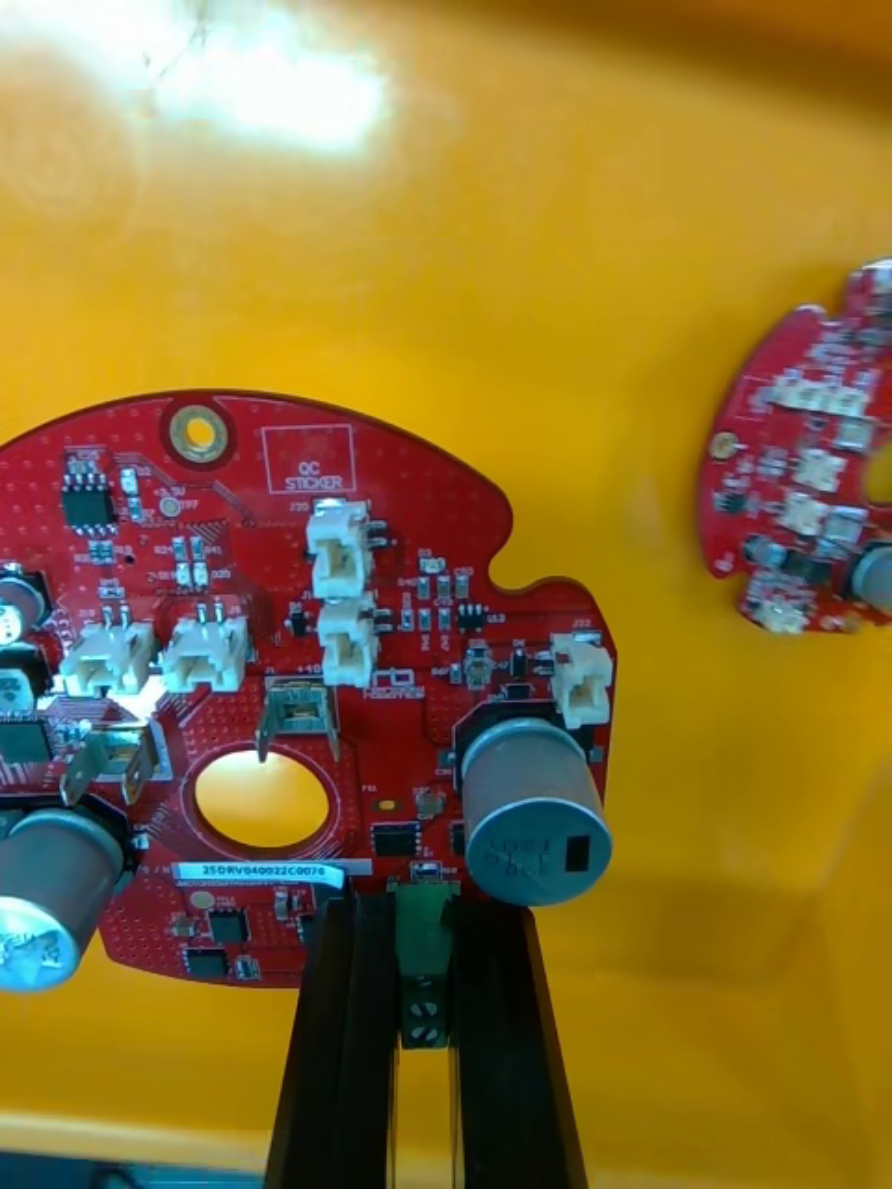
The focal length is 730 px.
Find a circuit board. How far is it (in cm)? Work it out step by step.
Position in the image: (781, 485)
Edge pixels: (795, 309), (795, 632)
Span in pixels = 632 - 309 = 323 px
Actual span ≈ 7.9 cm
Distance from the camera = focal length · actual span / span in pixels = 730 · 7.9 / 323 = 17.9 cm
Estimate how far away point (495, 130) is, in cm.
15.6
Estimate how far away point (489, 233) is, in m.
0.16
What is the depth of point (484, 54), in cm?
15.1
